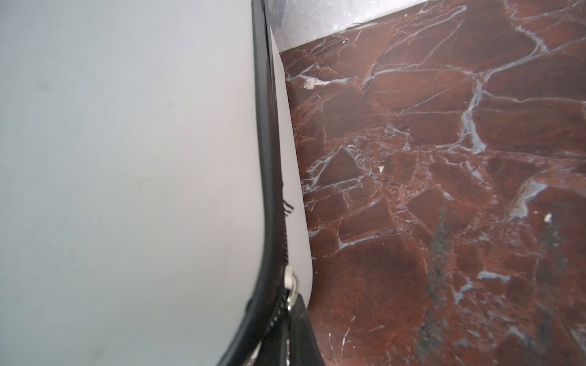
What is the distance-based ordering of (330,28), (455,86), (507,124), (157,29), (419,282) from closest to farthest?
(157,29), (419,282), (507,124), (455,86), (330,28)

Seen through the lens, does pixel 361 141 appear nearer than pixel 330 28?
Yes

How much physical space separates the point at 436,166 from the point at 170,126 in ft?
0.635

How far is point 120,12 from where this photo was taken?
5.8 centimetres

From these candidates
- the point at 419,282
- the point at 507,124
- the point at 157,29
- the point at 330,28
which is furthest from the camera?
the point at 330,28

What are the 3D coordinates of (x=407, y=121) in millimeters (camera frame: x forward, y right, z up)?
(201, 120, 58)

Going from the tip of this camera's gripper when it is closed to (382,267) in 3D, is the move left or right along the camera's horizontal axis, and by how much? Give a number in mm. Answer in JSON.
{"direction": "right", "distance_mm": 73}

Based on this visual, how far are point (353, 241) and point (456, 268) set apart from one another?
67mm

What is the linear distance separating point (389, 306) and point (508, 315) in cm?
6.1

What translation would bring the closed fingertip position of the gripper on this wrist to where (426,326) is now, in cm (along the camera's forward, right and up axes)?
(3.5, 9.0, -3.3)

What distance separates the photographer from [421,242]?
0.495ft

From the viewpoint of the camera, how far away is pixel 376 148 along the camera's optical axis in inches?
7.95

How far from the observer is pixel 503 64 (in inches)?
7.34

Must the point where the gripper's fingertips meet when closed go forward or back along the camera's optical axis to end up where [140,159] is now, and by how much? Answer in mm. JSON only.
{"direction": "back", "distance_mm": 39}

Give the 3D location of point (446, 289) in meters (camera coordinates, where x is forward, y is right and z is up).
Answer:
(0.133, 0.104, -0.064)

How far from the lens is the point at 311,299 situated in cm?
16.5

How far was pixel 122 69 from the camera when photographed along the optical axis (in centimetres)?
5.6

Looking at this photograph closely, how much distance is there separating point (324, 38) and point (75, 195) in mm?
381

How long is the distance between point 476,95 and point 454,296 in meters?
0.163

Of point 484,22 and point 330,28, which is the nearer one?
point 484,22

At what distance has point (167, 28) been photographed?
6.8 centimetres

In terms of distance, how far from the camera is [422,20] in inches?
10.07

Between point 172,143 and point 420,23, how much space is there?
0.331 metres

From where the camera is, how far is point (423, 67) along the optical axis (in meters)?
0.223

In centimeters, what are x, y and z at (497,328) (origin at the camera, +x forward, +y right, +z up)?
(11.7, 12.1, -7.6)

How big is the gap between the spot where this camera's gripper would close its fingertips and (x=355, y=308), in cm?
8.3

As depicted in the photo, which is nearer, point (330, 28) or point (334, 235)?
point (334, 235)
